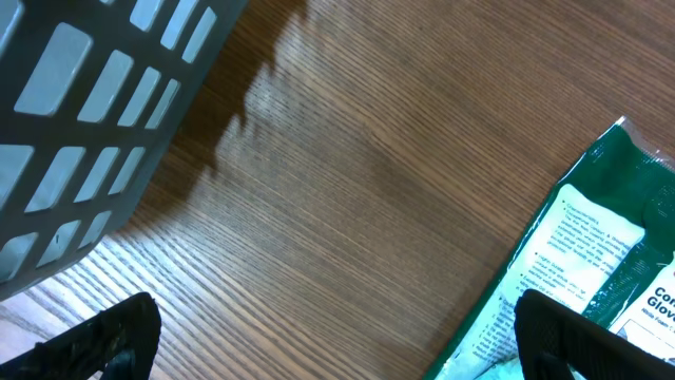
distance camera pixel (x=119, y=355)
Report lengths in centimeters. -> Depth: 7.8 cm.
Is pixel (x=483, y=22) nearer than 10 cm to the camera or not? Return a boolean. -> false
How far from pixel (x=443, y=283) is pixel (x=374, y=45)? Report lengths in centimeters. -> It comes to 15.0 cm.
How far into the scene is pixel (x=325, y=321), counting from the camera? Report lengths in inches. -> About 8.5 in from the camera.
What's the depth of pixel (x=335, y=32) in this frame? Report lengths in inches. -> Looks like 8.1 in.
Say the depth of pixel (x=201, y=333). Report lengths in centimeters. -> Its depth is about 21.9 cm.
